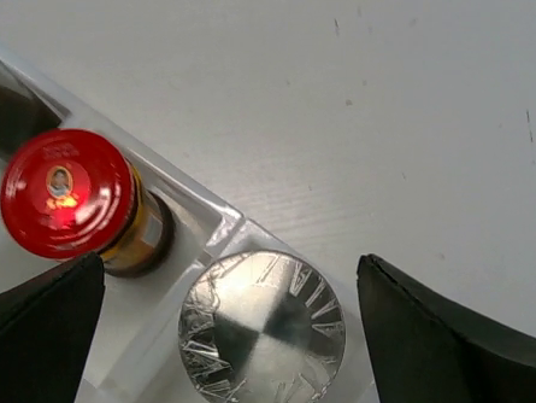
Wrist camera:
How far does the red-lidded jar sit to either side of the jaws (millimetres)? left 78
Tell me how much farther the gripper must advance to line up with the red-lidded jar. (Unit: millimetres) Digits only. 65
